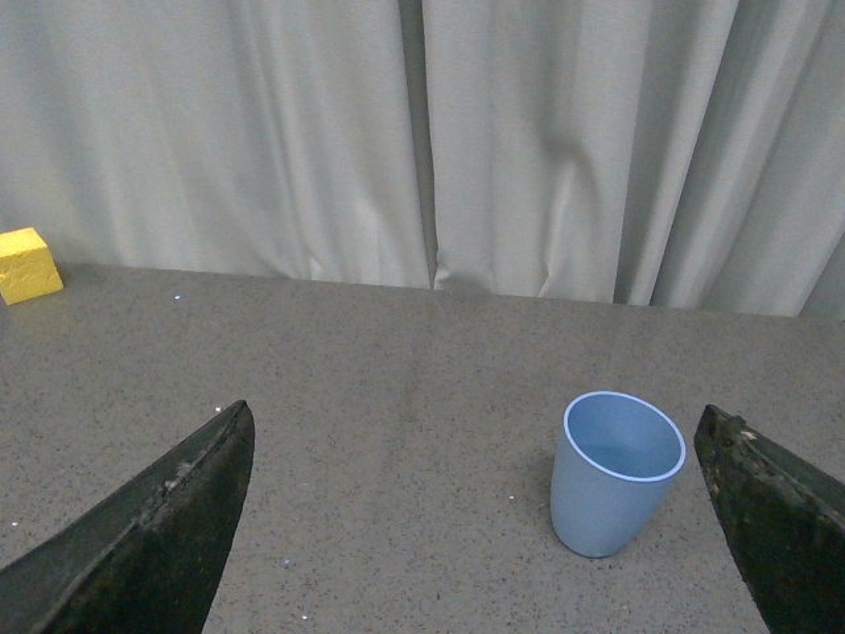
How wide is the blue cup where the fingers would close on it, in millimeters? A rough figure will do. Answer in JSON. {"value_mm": 73}
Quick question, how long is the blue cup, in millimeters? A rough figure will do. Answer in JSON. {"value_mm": 117}
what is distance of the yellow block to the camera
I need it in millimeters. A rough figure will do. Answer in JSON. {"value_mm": 601}
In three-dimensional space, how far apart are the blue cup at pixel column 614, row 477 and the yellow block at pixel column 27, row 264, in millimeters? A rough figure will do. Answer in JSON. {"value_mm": 658}
